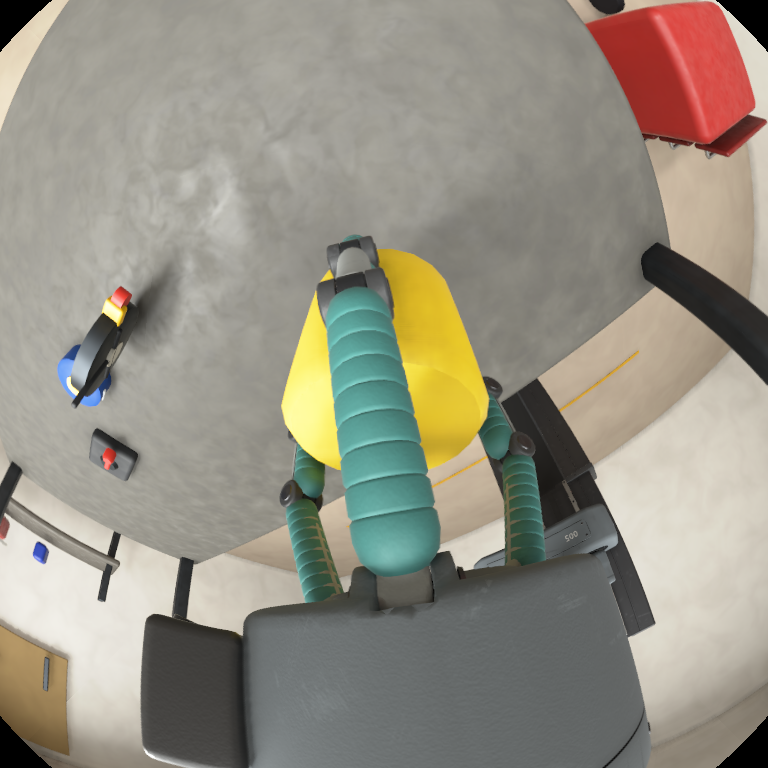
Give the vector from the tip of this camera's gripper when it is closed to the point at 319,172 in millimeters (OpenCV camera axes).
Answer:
(-63, -193, 82)

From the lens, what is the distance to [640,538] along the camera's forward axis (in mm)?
1822

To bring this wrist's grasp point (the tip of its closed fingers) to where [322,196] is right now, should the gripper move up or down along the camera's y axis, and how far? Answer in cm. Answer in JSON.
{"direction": "up", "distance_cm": 17.2}

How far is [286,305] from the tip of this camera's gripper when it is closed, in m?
0.225

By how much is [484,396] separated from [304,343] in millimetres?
76

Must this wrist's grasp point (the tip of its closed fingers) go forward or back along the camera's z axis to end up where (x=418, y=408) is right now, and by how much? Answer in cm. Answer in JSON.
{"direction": "back", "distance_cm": 5.9}

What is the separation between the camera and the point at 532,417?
0.826m

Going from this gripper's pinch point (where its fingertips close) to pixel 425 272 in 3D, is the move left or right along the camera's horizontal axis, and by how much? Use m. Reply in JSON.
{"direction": "right", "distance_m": 0.024}

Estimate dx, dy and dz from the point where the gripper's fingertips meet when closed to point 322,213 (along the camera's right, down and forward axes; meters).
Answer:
(-0.062, -0.158, 0.112)

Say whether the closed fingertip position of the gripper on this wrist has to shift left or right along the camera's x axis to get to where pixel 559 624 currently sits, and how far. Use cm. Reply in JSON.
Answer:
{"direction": "right", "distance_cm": 3.0}

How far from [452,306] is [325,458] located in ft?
0.313

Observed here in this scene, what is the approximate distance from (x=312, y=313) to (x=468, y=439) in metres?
0.093

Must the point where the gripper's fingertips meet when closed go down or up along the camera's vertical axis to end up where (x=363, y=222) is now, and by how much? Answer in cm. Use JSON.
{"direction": "up", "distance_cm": 15.1}

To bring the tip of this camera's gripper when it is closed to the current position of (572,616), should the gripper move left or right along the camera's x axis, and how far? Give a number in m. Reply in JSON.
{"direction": "right", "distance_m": 0.033}

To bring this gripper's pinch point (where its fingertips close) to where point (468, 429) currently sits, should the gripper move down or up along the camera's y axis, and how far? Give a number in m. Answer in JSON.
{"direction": "down", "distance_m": 0.043}

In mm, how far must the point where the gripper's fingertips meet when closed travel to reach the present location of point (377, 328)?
112

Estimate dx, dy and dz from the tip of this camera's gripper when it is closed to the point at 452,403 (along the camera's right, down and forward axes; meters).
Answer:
(0.029, 0.031, -0.060)

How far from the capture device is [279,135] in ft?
0.731

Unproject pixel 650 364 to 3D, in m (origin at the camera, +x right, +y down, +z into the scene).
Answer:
(2.013, -0.147, 1.692)

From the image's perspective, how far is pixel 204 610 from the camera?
2.334m
